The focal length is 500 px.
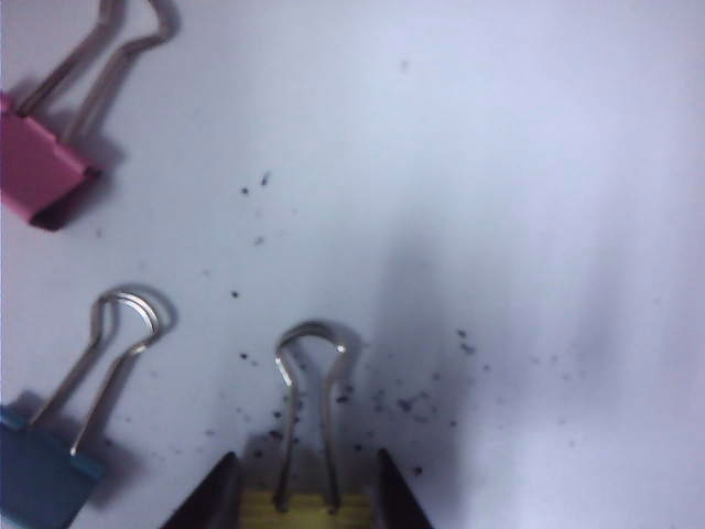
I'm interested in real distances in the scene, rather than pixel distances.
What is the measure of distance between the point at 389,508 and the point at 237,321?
0.047m

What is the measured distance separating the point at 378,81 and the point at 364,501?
0.275 ft

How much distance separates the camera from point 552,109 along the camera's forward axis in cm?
10.1

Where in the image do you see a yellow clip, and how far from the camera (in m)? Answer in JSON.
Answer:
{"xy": [307, 508], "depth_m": 0.079}

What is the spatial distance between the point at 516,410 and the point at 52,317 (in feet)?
0.320

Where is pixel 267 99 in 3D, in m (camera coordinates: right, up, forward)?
(-0.018, 0.033, 0.101)

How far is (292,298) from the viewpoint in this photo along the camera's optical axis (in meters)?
0.103

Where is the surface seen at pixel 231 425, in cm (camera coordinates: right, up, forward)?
(-2.6, -3.4, 10.5)

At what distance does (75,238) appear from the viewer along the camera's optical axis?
0.102 m

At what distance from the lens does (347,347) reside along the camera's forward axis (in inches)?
4.08

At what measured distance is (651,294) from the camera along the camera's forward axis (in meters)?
0.103

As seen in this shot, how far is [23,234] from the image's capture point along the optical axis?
102 mm

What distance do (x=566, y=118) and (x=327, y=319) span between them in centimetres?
6.3

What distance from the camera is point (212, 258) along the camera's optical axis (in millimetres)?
103

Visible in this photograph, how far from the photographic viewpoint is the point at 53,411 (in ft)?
0.338
